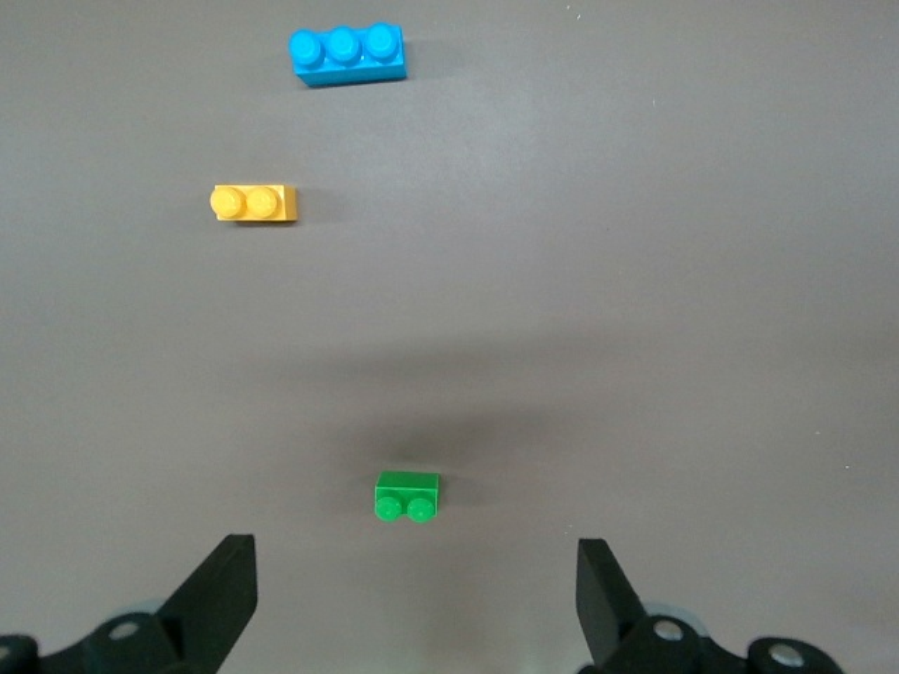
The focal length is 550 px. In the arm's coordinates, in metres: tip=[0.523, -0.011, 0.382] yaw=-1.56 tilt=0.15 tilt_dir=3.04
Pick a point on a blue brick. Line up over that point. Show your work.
Blue brick: at (344, 55)
Where the gripper would land: (449, 315)
Gap right in the picture ≈ -0.080 m
Gap up in the picture ≈ 0.227 m
Picture right, in the arm's axes = (cos(yaw), sin(yaw)) = (cos(-1.56), sin(-1.56)) = (0.011, -1.000)
Picture up, in the arm's axes = (-sin(yaw), cos(yaw)) = (1.000, 0.011)
Move = gap right × picture right + gap up × picture up = -0.080 × (0.011, -1.000) + 0.227 × (1.000, 0.011) = (0.226, 0.082) m
New position = tip + move = (0.523, -0.011) + (0.226, 0.082) = (0.749, 0.071) m
Length of the move = √(0.226² + 0.082²) = 0.240 m
Lined up before moving (within 0.02 m)? 0.240 ≥ 0.02, so no
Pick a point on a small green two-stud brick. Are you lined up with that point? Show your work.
Small green two-stud brick: at (410, 494)
Where the gripper would land: (449, 315)
Gap right in the picture ≈ -0.041 m
Gap up in the picture ≈ -0.172 m
Picture right, in the arm's axes = (cos(yaw), sin(yaw)) = (cos(-1.56), sin(-1.56)) = (0.011, -1.000)
Picture up, in the arm's axes = (-sin(yaw), cos(yaw)) = (1.000, 0.011)
Move = gap right × picture right + gap up × picture up = -0.041 × (0.011, -1.000) + (-0.172) × (1.000, 0.011) = (-0.172, 0.039) m
New position = tip + move = (0.523, -0.011) + (-0.172, 0.039) = (0.351, 0.028) m
Length of the move = √((-0.172)² + 0.039²) = 0.176 m
Lined up (within 0.02 m)? 0.176 ≥ 0.02, so no
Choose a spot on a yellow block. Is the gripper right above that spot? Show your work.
Yellow block: at (235, 202)
Where the gripper would land: (449, 315)
Gap right in the picture ≈ -0.183 m
Gap up in the picture ≈ 0.112 m
Picture right, in the arm's axes = (cos(yaw), sin(yaw)) = (cos(-1.56), sin(-1.56)) = (0.011, -1.000)
Picture up, in the arm's axes = (-sin(yaw), cos(yaw)) = (1.000, 0.011)
Move = gap right × picture right + gap up × picture up = -0.183 × (0.011, -1.000) + 0.112 × (1.000, 0.011) = (0.110, 0.184) m
New position = tip + move = (0.523, -0.011) + (0.110, 0.184) = (0.633, 0.173) m
Length of the move = √(0.110² + 0.184²) = 0.214 m
Lined up (within 0.02 m)? 0.214 ≥ 0.02, so no
